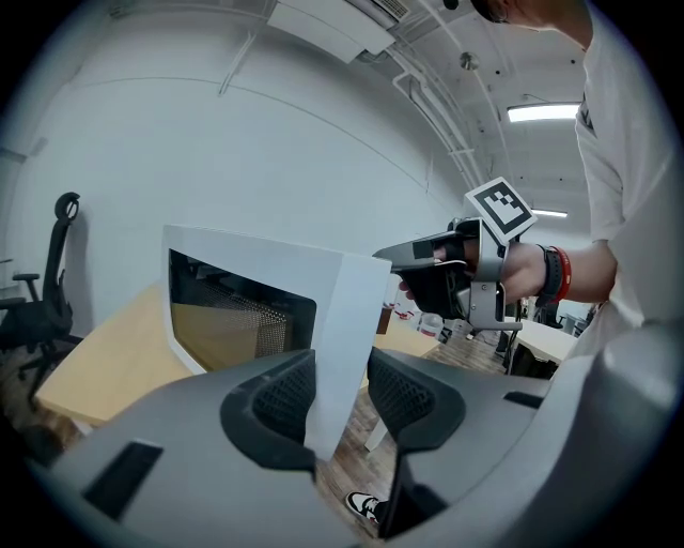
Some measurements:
> Distance of pixel (x=307, y=153) relative to pixel (x=288, y=197), in cm? Roughly is fine. Format: JSON
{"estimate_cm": 44}
> quick q: pixel (x=236, y=193) farther from cam than pixel (x=435, y=242)? Format: JSON
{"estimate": true}
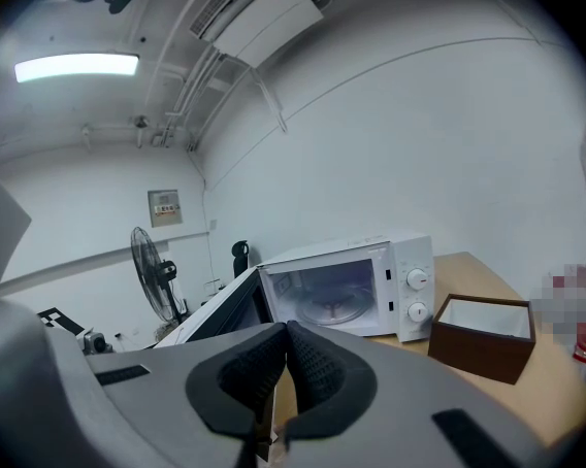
> Distance of pixel (x=339, y=137) relative to pixel (x=272, y=115), in cm? Roughly is fine. Format: JSON
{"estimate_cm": 85}
> quick q: pixel (x=343, y=167) farther from cam than pixel (x=210, y=151)? Format: JSON
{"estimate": false}
